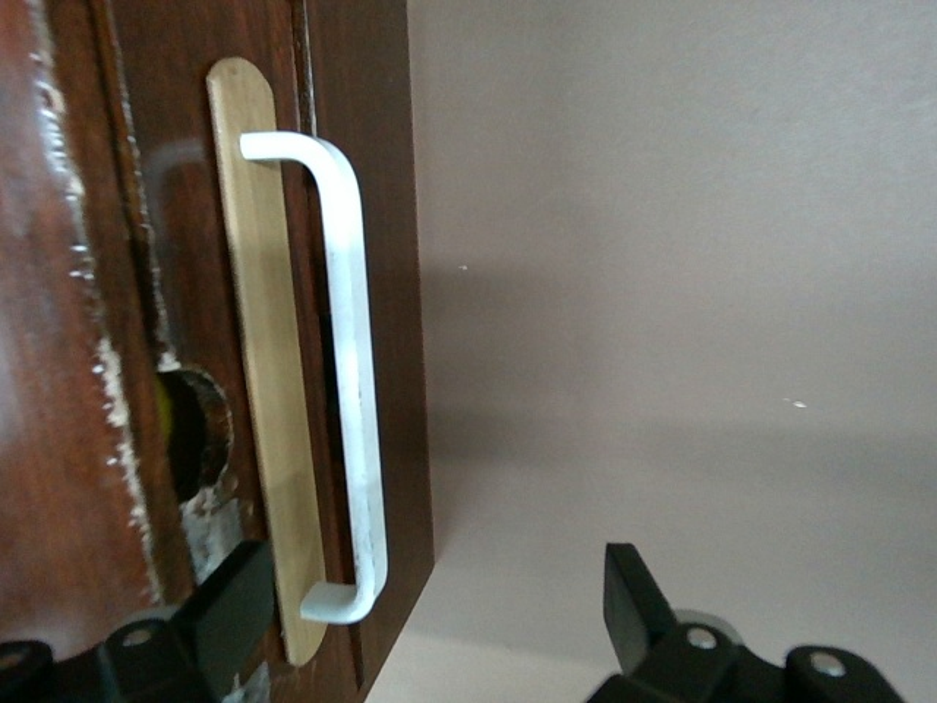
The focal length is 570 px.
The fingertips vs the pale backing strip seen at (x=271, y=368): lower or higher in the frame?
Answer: lower
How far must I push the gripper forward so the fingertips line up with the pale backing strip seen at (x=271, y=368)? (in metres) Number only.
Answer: 0.025
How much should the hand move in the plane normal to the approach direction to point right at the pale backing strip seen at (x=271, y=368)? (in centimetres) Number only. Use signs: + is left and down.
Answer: (5.5, -5.7)
